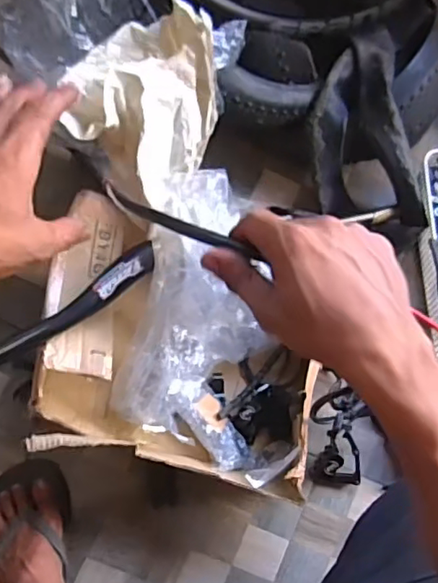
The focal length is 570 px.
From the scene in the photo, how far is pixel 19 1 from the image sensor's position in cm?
88.7

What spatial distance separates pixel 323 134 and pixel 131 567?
690 mm

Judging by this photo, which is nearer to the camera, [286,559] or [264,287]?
[264,287]

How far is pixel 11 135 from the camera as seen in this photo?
44.4 cm

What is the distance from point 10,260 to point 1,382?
0.472 meters

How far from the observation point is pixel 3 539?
0.737 metres

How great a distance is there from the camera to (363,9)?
97.6 cm

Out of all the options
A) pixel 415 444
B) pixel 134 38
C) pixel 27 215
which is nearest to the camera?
pixel 415 444

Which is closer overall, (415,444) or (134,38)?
(415,444)

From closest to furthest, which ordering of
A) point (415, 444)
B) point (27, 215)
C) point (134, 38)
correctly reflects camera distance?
point (415, 444) → point (27, 215) → point (134, 38)

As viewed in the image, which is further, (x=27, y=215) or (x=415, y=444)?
(x=27, y=215)

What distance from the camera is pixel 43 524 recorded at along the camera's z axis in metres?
0.742

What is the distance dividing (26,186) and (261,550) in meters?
0.592

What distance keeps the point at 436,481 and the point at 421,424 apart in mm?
44

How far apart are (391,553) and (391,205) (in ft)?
1.946

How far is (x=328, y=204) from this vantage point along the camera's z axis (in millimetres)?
951

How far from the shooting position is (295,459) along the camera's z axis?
72.3 centimetres

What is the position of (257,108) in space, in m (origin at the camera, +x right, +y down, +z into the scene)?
(0.060, -0.239, 0.885)

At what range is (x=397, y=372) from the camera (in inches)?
13.23

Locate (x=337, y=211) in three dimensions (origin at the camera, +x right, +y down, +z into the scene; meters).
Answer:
(0.193, -0.117, 0.955)

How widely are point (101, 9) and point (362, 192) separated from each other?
44.7 centimetres

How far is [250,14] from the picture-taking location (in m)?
0.936

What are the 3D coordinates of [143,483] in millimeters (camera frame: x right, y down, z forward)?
(-107, 274, 780)
